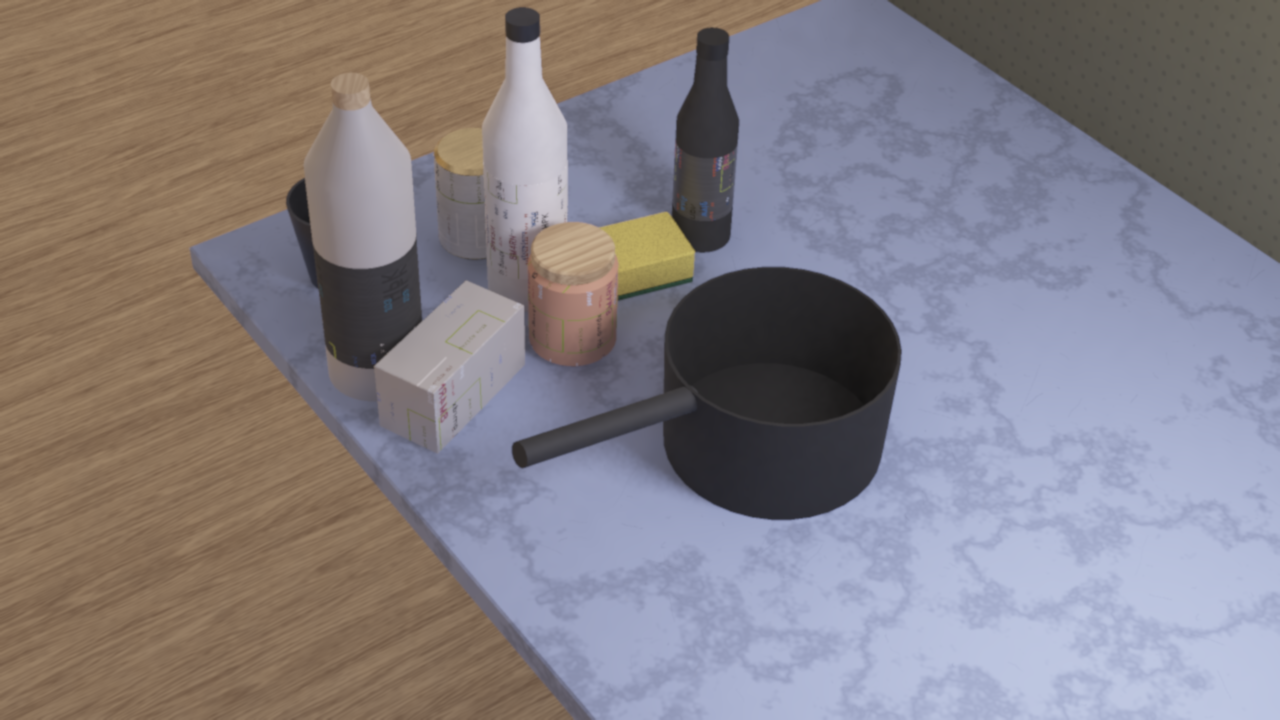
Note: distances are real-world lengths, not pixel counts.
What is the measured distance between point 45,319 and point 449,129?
82.4 cm

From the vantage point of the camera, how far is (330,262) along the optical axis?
5.079 feet

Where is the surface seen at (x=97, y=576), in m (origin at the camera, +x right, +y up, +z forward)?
(-0.767, -0.306, 2.605)

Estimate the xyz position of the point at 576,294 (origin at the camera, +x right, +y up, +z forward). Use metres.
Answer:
(-0.056, 0.058, 1.623)

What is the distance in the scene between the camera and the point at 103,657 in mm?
2502

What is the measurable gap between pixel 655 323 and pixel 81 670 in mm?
1164

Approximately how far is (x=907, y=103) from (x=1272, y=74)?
0.408 m

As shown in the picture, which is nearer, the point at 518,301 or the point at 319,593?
the point at 518,301

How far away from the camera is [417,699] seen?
2465 millimetres

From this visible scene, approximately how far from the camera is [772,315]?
65.19 inches

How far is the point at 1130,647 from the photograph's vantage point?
57.76 inches

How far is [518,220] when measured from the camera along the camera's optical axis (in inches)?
65.69

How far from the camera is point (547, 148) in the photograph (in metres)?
1.622

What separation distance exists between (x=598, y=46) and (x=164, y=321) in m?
1.086

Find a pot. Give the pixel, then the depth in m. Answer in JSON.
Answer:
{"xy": [766, 374], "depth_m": 1.683}

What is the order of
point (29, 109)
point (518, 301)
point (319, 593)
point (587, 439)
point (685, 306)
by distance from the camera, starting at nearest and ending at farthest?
point (587, 439), point (685, 306), point (518, 301), point (319, 593), point (29, 109)

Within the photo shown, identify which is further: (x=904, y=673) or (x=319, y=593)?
(x=319, y=593)

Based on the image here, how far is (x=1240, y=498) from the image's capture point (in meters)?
1.590
